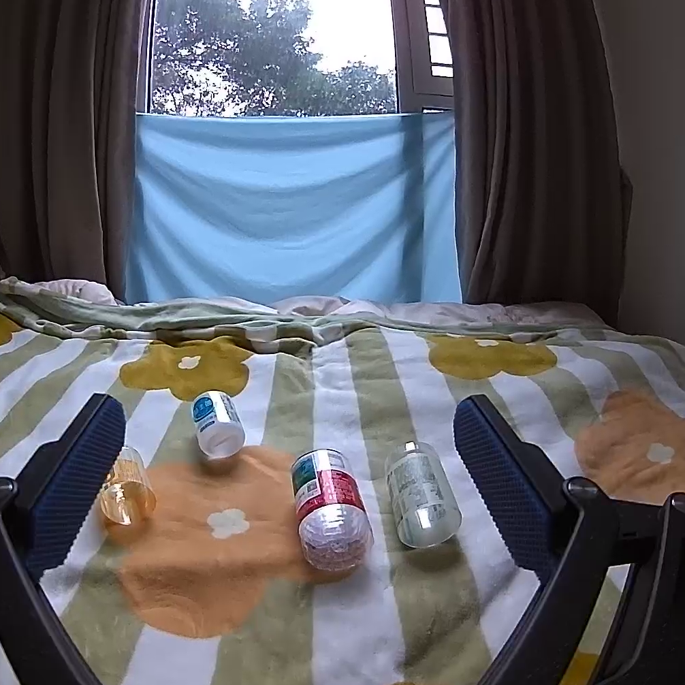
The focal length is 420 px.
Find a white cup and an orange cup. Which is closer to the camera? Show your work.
White cup: pixel (217, 424), depth ≈ 49.5 cm
Orange cup: pixel (128, 489), depth ≈ 37.8 cm
Compare the depths: 37.8 < 49.5
Closer to the camera: orange cup
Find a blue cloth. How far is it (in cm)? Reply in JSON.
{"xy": [292, 207], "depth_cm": 129.9}
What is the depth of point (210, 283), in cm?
134.7
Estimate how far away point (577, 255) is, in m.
1.086
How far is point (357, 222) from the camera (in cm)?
130.5
